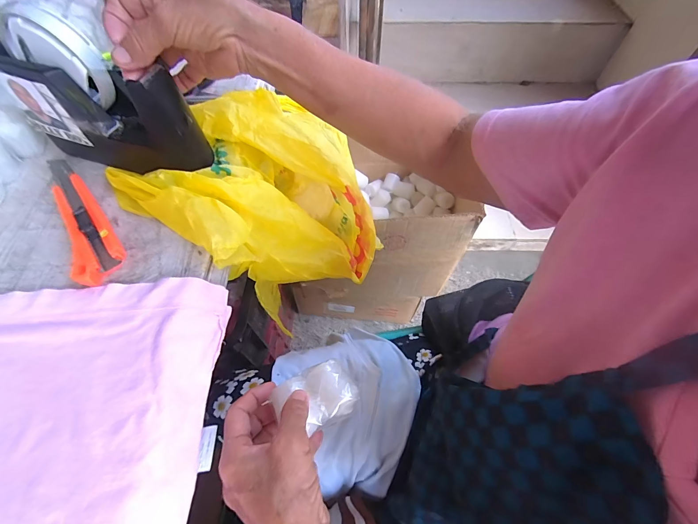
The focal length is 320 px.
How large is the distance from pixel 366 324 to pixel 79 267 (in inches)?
33.28

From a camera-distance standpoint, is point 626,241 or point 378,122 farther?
point 378,122

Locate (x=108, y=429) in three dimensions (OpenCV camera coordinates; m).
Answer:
(-0.168, 0.116, 0.221)

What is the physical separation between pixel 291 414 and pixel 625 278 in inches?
9.24

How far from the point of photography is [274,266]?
37.8 centimetres

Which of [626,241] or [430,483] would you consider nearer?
[626,241]

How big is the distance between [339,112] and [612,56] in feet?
4.546

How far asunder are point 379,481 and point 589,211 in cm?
35.7

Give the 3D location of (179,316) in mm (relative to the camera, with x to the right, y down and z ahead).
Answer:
(-139, 45, 259)

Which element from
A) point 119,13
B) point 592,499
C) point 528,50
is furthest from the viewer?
point 528,50

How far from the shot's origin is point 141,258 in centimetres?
29.4

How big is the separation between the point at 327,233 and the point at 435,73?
1121 mm

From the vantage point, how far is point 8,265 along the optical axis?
29.0 cm

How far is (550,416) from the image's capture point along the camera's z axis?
0.593 feet

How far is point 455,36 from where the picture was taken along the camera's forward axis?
108.4cm

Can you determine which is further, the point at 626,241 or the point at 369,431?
the point at 369,431

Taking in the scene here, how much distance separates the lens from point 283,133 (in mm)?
369

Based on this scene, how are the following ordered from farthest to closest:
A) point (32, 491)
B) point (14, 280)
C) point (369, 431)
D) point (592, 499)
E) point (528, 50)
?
1. point (528, 50)
2. point (369, 431)
3. point (14, 280)
4. point (32, 491)
5. point (592, 499)

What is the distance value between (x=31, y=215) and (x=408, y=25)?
117.4 centimetres

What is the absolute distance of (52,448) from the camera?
0.213 metres

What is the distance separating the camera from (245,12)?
236 millimetres

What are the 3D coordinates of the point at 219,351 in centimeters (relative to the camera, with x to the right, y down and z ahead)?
(-11.3, 7.8, 27.6)

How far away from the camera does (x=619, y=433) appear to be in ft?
0.504
